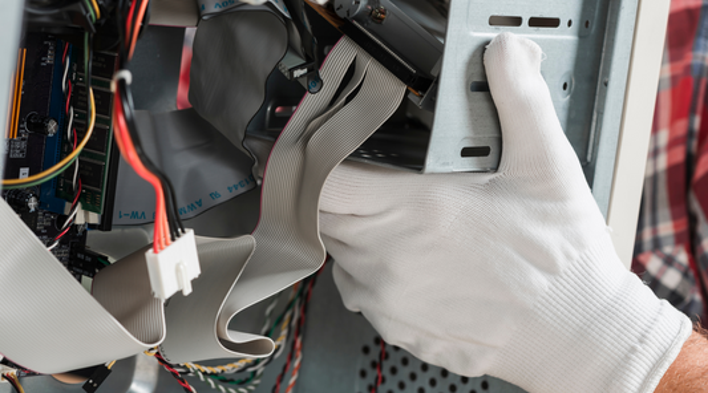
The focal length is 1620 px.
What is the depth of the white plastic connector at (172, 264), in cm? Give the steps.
Opposite edges: (176, 238), (187, 295)
Actual size ≈ 2.4 cm
Size in pixels = sqrt((187 - 176)^2 + (295 - 238)^2) = 58 px
Depth = focal length * actual size / size in pixels = 1620 * 2.4 / 58 = 67.0 cm
